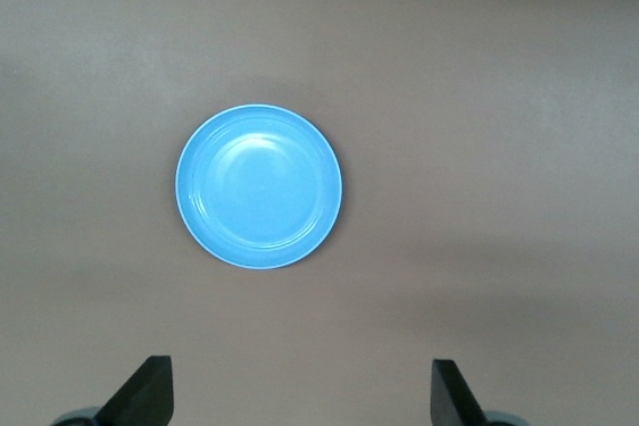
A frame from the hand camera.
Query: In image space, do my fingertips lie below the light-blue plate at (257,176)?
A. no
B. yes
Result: B.
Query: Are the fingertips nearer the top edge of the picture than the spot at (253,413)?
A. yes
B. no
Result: A.
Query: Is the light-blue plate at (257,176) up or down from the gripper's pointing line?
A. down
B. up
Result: B.
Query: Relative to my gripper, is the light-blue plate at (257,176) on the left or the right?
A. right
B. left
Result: B.
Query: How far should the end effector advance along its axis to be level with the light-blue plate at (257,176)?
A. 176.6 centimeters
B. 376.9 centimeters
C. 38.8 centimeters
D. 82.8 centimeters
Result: C.
